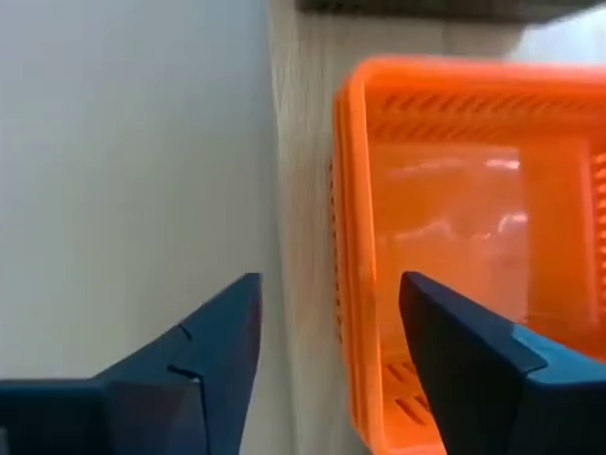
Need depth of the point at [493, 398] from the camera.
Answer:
6.8 cm
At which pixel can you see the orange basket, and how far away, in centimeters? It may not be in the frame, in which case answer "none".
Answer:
[508, 228], 21.7 cm
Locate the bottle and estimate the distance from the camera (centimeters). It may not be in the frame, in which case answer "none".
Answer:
none
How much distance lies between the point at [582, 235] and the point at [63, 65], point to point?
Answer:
28.0 cm
